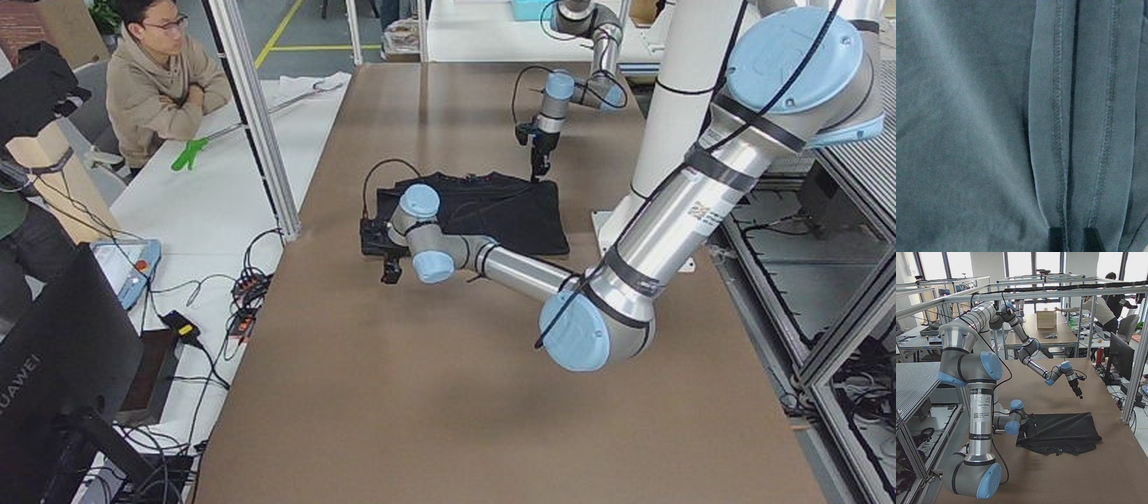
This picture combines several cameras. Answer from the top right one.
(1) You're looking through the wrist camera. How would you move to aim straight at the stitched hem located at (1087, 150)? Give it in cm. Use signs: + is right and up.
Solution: [1.4, 4.9]
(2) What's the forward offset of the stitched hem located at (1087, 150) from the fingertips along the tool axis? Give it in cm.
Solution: 5.1
